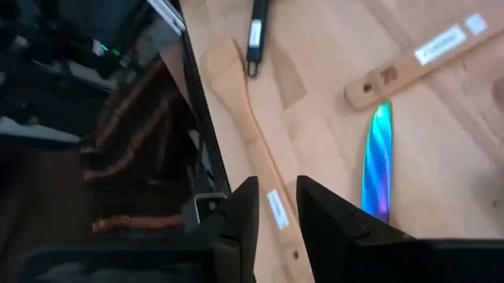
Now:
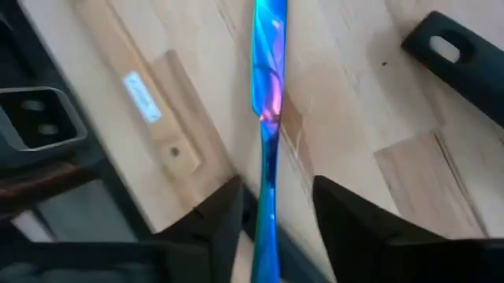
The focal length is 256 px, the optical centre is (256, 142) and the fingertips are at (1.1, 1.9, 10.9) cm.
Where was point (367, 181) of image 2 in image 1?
out of view
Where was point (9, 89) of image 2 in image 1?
[204, 195]
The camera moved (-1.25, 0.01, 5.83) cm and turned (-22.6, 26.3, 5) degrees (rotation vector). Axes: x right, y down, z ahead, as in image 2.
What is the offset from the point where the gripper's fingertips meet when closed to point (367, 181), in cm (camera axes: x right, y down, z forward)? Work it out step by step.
In image 1: out of view, so can't triangulate
Depth ≈ 16.1 cm
Right of the camera = (x - centre x) × depth / focal length = (367 - 256) × 16.1 / 256 = 7.0 cm
Down from the camera = (y - centre y) × depth / focal length = (181 - 142) × 16.1 / 256 = 2.5 cm
Offset = (right, down, depth) - fingertips = (7.0, 2.5, 16.1) - (1.1, 1.9, 10.9) = (5.9, 0.6, 5.2) cm
If I closed now, would that point be between the fingertips? no
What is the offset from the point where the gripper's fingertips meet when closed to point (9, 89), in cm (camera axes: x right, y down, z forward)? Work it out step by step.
In image 1: (204, 195)
Lens distortion: small
Without the rotation = (204, 195) rotated by (22.6, -26.3, -5) degrees = (59, 103)
Shift in x = 59 - 9 = 50 px
Pixels from centre = 59 - 256 = -197 px
Depth = (focal length × move right - pixels from centre × move ahead) / shift = (256 × (-1.25) - (-197) × 5.83) / 50 = (-320 - (-1148.51)) / 50 = 828.51 / 50 = 16.6 cm
Right of the camera ≈ -16.2 cm
Down from the camera ≈ -3.5 cm
Offset = (right, down, depth) - fingertips = (-16.2, -3.5, 16.6) - (1.1, 1.9, 10.9) = (-17.3, -5.4, 5.7) cm
If I closed now, would that point be between the fingertips? no
